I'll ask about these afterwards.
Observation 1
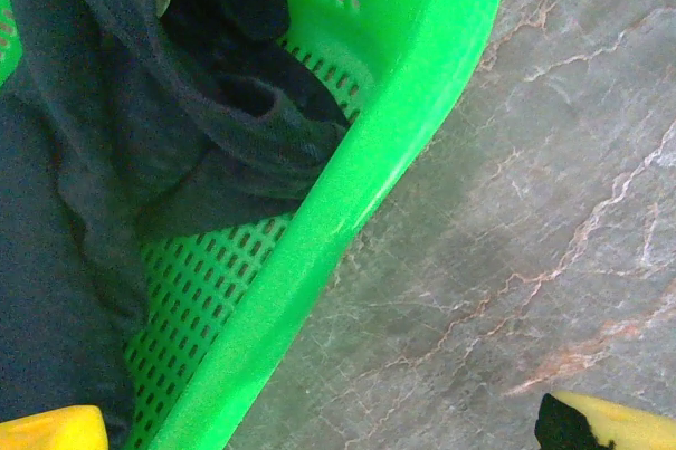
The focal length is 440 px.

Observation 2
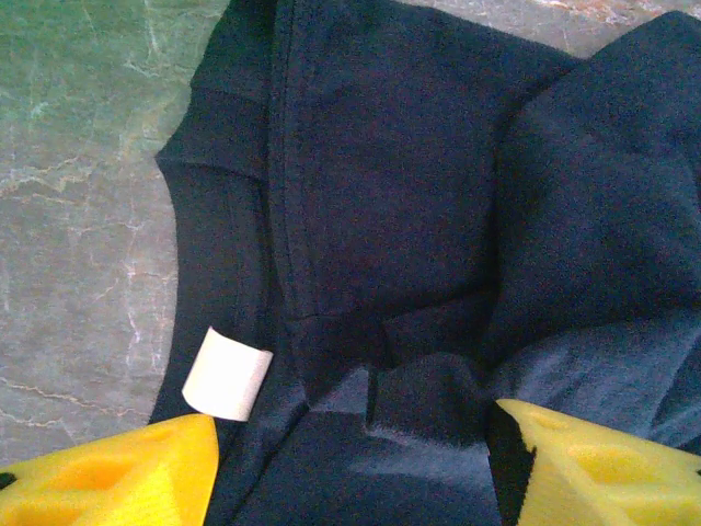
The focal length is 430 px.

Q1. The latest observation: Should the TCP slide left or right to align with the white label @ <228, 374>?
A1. left

